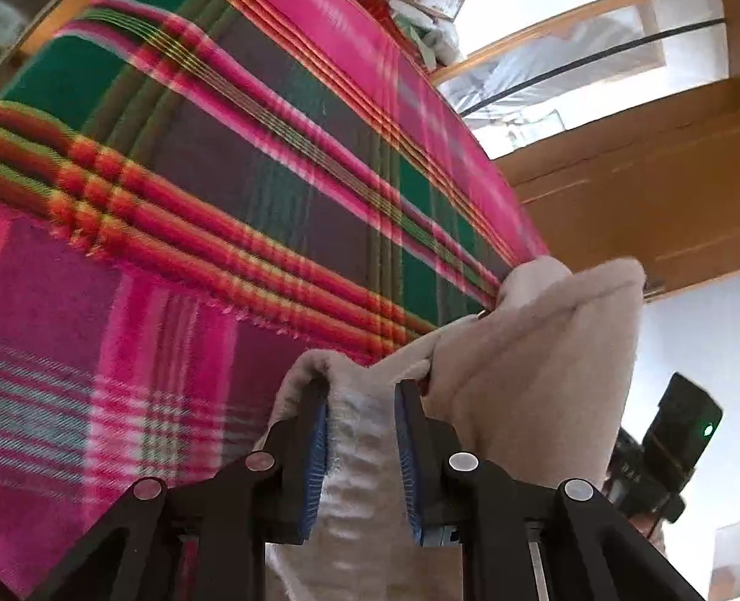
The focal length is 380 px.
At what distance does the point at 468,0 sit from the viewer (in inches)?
35.05

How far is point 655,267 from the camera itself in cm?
113.7

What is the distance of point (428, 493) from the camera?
7.3 cm

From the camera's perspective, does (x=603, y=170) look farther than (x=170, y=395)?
Yes

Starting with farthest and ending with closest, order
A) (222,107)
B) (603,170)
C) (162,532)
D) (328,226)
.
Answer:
(603,170)
(328,226)
(222,107)
(162,532)

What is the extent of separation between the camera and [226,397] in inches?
4.17

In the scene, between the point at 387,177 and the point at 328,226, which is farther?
the point at 387,177

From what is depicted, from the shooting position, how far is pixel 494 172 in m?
0.438

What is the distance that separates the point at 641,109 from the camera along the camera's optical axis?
1.381 m

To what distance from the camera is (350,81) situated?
0.212m

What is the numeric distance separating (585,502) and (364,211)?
0.162 m

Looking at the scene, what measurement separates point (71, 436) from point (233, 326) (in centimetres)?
6.2

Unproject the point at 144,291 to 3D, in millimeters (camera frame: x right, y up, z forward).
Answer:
(-63, 2, 92)

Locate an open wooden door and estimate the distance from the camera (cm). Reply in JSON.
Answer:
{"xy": [675, 178], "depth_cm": 116.5}

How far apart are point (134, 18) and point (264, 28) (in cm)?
7.8

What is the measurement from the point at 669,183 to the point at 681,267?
16.39 inches

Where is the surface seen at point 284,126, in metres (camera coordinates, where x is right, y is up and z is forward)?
(-0.039, 0.078, 0.154)

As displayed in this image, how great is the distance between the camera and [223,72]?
0.422 feet
